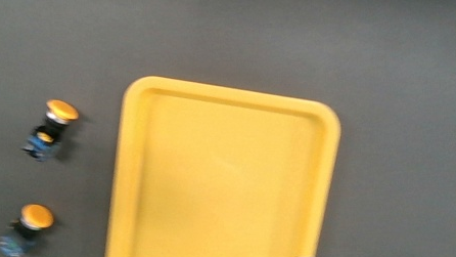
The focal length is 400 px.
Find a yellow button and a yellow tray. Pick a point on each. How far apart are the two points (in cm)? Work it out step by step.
Yellow button: at (64, 111), depth ≈ 51.8 cm
Yellow tray: at (224, 169), depth ≈ 52.6 cm
Difference in the image plane ≈ 22.3 cm
Depth difference = 52.6 − 51.8 = 0.8 cm
Straight-line distance = √(difference in the image plane² + depth difference²) = √(22.3² + 0.8²) = 22.3 cm
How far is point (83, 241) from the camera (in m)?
0.572
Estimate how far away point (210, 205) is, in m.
0.536
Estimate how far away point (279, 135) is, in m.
0.510
